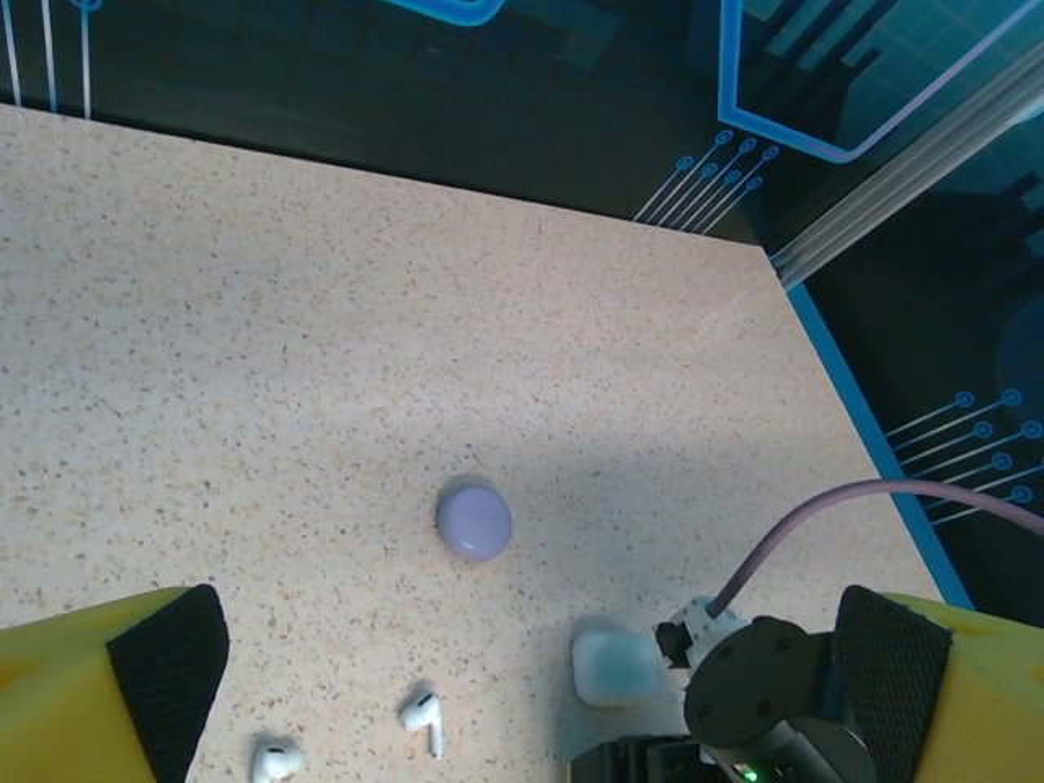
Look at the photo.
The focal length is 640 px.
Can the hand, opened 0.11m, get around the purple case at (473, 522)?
Yep.

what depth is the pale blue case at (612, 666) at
About 0.397m.

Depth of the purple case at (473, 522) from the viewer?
About 0.400m.

